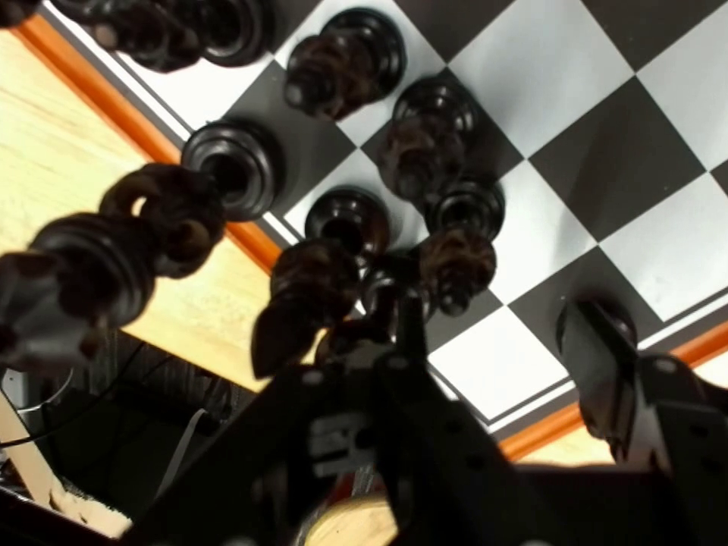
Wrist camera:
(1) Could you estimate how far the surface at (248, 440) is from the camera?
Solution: Roughly 9.8 cm.
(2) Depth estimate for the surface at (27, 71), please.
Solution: Roughly 22.7 cm.
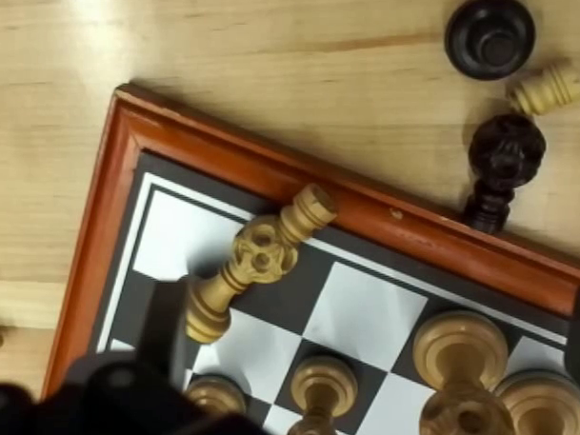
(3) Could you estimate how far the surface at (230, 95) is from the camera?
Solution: Roughly 28.8 cm.
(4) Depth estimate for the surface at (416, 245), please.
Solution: Roughly 28.0 cm.
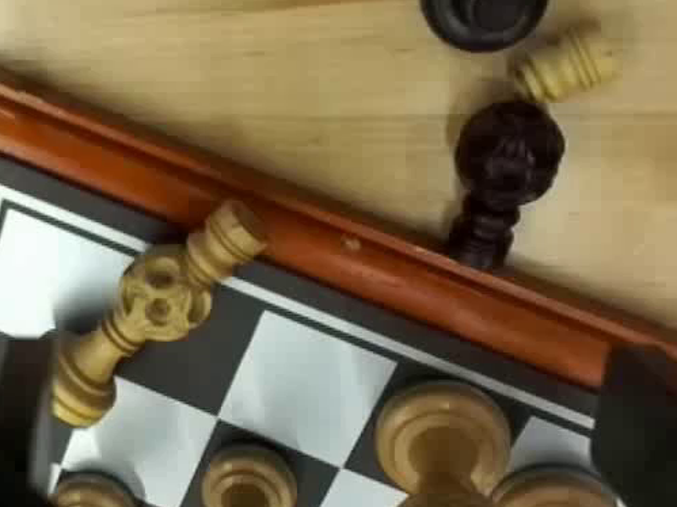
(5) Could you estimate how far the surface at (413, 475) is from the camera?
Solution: Roughly 28.1 cm.
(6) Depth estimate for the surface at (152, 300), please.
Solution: Roughly 26.0 cm.
